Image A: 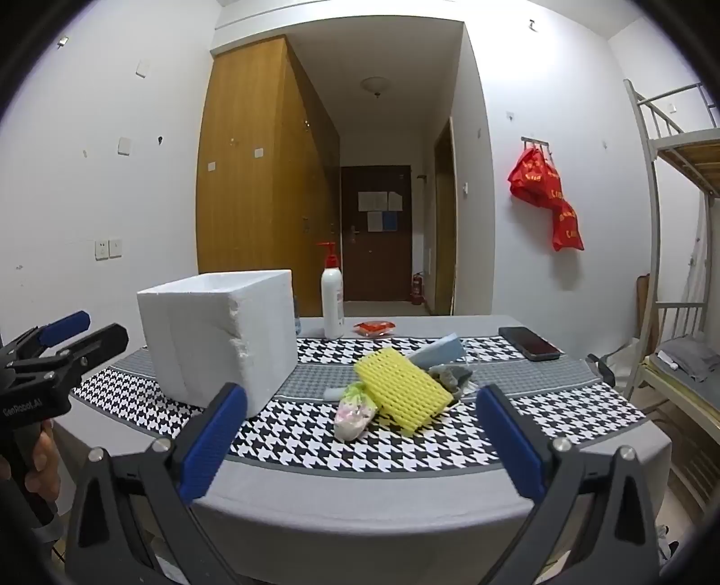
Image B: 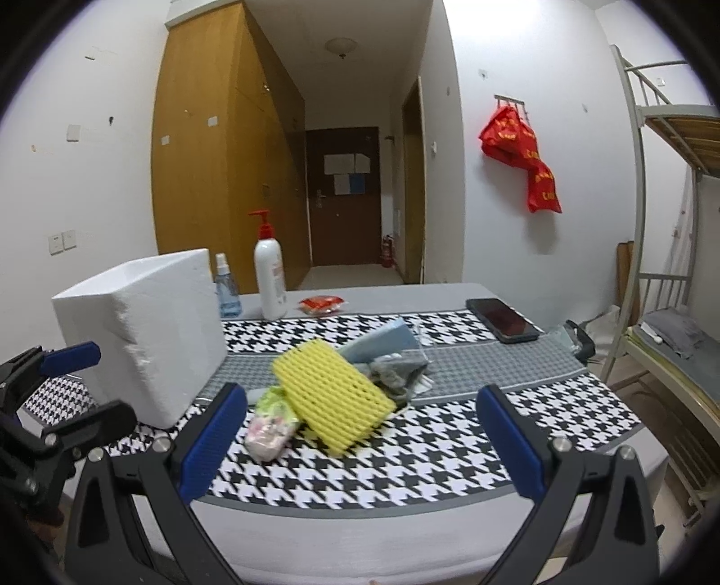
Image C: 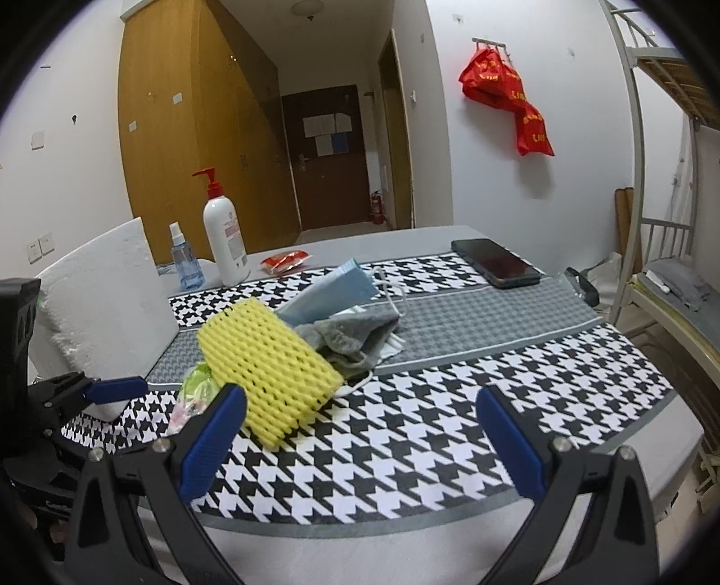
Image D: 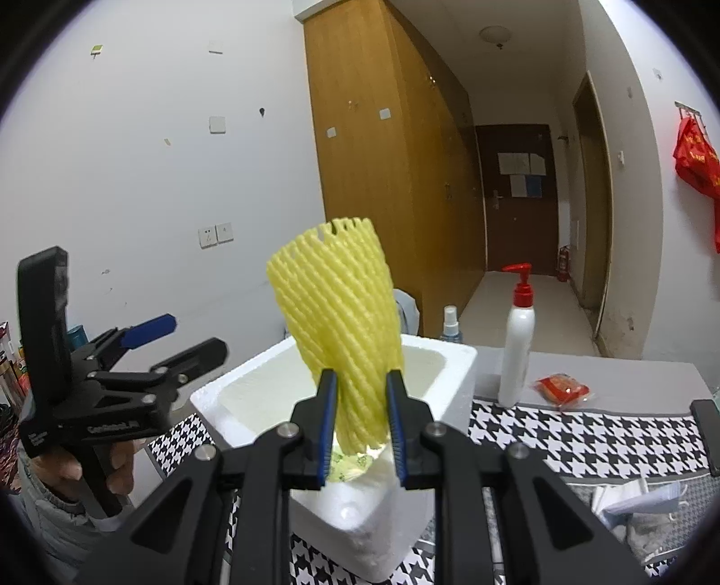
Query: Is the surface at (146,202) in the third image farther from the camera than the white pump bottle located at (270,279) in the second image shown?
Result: yep
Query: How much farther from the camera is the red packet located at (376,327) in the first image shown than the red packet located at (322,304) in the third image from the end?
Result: 80 mm
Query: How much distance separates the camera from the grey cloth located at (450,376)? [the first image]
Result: 324 mm
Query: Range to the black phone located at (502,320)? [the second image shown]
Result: 429 mm
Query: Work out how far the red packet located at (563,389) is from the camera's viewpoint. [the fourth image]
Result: 310 mm
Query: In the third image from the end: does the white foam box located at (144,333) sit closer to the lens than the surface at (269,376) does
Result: yep
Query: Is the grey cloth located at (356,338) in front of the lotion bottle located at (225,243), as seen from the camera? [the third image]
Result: yep
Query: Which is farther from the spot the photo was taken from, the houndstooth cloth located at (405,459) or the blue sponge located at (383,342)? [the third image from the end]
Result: the blue sponge
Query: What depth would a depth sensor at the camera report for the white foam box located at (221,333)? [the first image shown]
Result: 276 mm
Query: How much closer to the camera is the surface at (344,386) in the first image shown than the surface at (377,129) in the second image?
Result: 2965 mm
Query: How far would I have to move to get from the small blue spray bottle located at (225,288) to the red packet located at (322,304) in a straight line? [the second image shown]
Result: 202 mm
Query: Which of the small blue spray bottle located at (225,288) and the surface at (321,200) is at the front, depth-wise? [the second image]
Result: the small blue spray bottle located at (225,288)
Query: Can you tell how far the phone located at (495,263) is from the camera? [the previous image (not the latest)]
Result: 347 mm
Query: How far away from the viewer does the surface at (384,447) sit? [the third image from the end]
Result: 226 mm
